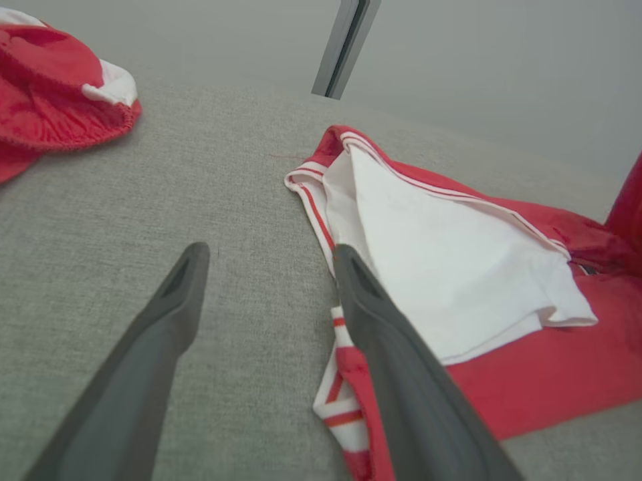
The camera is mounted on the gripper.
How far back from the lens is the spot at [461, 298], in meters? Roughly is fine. 0.17 meters
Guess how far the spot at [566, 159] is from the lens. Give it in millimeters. 836 millimeters
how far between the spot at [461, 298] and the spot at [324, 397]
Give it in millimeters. 87 millimeters
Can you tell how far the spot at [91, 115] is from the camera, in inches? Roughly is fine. 7 inches
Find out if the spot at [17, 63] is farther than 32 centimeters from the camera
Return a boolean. False
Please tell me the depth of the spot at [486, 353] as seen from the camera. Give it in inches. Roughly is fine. 6 inches
